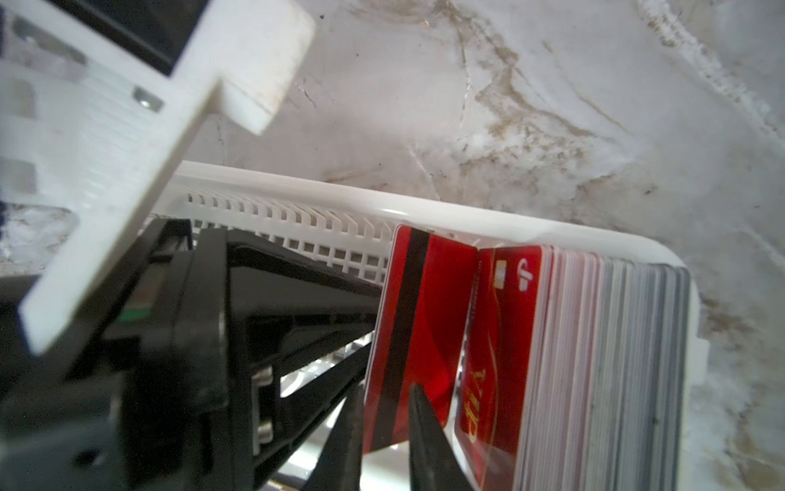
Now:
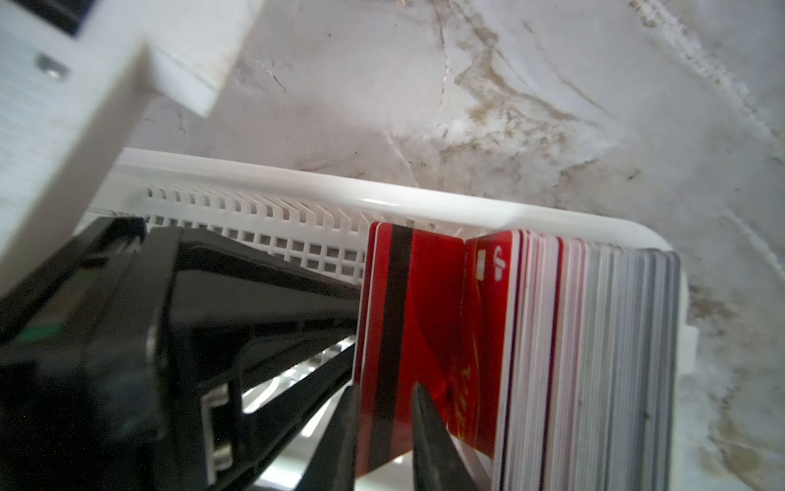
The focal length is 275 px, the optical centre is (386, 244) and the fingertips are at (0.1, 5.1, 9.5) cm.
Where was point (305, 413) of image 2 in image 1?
[333, 399]
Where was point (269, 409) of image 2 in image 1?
[301, 394]
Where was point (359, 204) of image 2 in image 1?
[382, 214]
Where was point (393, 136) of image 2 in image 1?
[416, 150]
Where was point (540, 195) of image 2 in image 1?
[556, 207]
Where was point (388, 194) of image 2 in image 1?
[410, 206]
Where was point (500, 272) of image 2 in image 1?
[525, 283]
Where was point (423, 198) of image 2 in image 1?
[444, 210]
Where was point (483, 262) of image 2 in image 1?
[502, 272]
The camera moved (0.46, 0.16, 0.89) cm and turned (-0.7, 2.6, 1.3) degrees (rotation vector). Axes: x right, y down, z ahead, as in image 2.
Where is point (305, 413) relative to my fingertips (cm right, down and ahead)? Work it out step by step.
Match in image 1: (333, 399)
Lens distortion: small
With the camera's turn undone = (333, 399) rotated by (0.7, -2.6, -1.3) degrees = (324, 397)
Shift in x = 324 - 305 = 19 px
Pixels from centre = 324 - 386 = -62 px
Depth = (focal length × move right - pixels from centre × move ahead) / shift = (275 × 0.46 - (-62) × 0.89) / 19 = (126.5 - (-55.18)) / 19 = 181.68 / 19 = 9.6 cm
Right of the camera ≈ -2.8 cm
Down from the camera ≈ 5.5 cm
From the fingertips = (right, down, depth) - fingertips = (-2.8, 5.5, 9.6) - (0.1, 5.1, 9.5) = (-2.9, 0.4, 0.1) cm
Between the fingers? maybe
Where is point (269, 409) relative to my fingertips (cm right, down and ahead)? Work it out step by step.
Match in image 1: (301, 394)
Lens distortion: small
With the camera's turn undone = (301, 394) rotated by (0.7, -2.6, -1.3) degrees = (291, 394)
Shift in x = 291 - 269 = 22 px
Pixels from centre = 291 - 386 = -95 px
Depth = (focal length × move right - pixels from centre × move ahead) / shift = (275 × 0.46 - (-95) × 0.89) / 22 = (126.5 - (-84.55)) / 22 = 211.05 / 22 = 9.6 cm
Right of the camera ≈ -4.1 cm
Down from the camera ≈ 5.3 cm
From the fingertips = (right, down, depth) - fingertips = (-4.1, 5.3, 9.6) - (0.1, 5.1, 9.5) = (-4.2, 0.2, 0.1) cm
Between the fingers? maybe
